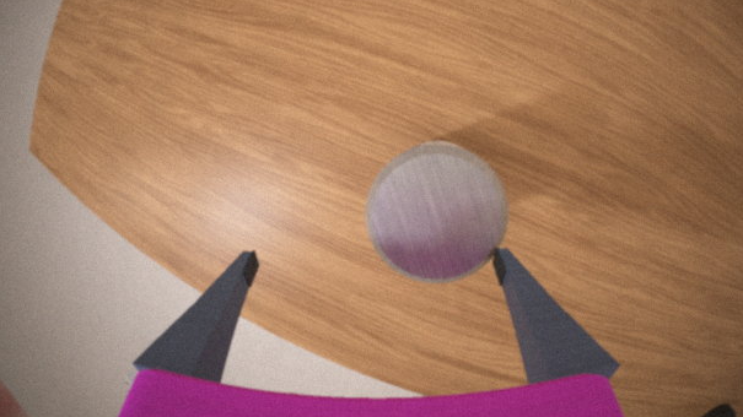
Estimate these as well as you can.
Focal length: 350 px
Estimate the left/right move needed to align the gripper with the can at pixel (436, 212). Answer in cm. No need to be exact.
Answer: Right by 3 cm.
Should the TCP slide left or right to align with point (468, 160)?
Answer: Right.
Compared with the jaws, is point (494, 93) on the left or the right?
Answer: Right.
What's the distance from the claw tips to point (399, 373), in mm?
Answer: 208 mm.
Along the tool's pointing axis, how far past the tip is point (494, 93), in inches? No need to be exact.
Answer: 6 in.
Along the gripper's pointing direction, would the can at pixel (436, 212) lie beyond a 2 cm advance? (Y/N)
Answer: N.
